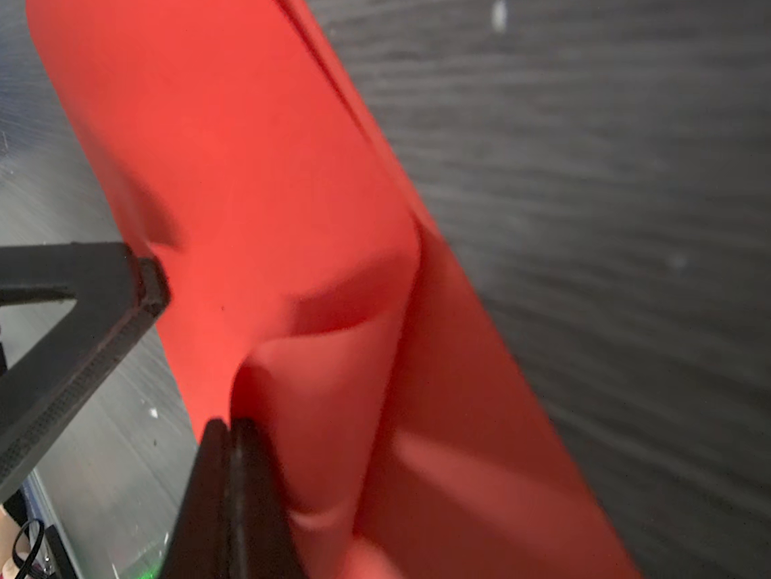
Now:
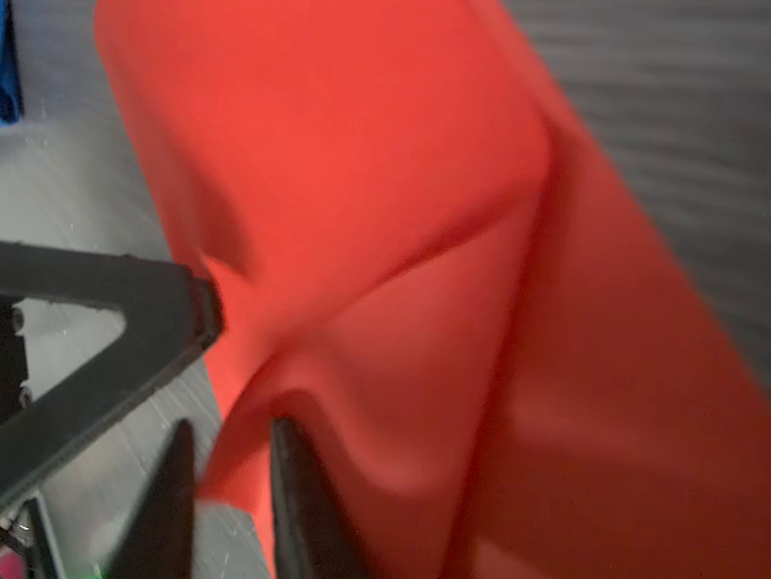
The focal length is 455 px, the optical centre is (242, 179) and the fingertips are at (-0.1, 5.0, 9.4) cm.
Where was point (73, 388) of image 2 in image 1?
[39, 355]
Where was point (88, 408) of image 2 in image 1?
[54, 370]
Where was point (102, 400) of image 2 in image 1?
[65, 361]
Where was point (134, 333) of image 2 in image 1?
[84, 302]
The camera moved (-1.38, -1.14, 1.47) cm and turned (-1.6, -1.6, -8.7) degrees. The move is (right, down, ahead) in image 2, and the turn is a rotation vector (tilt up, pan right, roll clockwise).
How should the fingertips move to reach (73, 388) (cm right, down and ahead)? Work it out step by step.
In image 1: (39, 355)
Lens distortion: small
With the camera's turn undone = (39, 355) rotated by (1.6, 1.6, 8.7) degrees = (33, 308)
Parallax in y = 308 - 388 = -80 px
Pixels from centre = 308 - 179 = 129 px
Depth = (focal length × move down - pixels from centre × move ahead) / parallax = (455 × (-1.14) - 129 × 1.47) / (-80) = (-518.7 - 189.63) / (-80) = -708.33 / (-80) = 8.9 cm
Right of the camera ≈ -3.3 cm
Down from the camera ≈ 3.8 cm
Offset = (right, down, depth) - fingertips = (-3.3, 3.8, 8.9) - (-0.1, 5.0, 9.4) = (-3.2, -1.2, -0.5) cm
Between the fingers? maybe
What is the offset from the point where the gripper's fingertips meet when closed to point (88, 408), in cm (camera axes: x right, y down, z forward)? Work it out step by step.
In image 1: (54, 370)
Lens distortion: small
With the camera's turn undone = (54, 370) rotated by (1.6, 1.6, 8.7) degrees = (45, 324)
Parallax in y = 324 - 408 = -84 px
Pixels from centre = 324 - 179 = 145 px
Depth = (focal length × move down - pixels from centre × move ahead) / parallax = (455 × (-1.14) - 145 × 1.47) / (-84) = (-518.7 - 213.15) / (-84) = -731.85 / (-84) = 8.7 cm
Right of the camera ≈ -2.9 cm
Down from the camera ≈ 4.1 cm
Offset = (right, down, depth) - fingertips = (-2.9, 4.1, 8.7) - (-0.1, 5.0, 9.4) = (-2.8, -0.9, -0.7) cm
Between the fingers? maybe
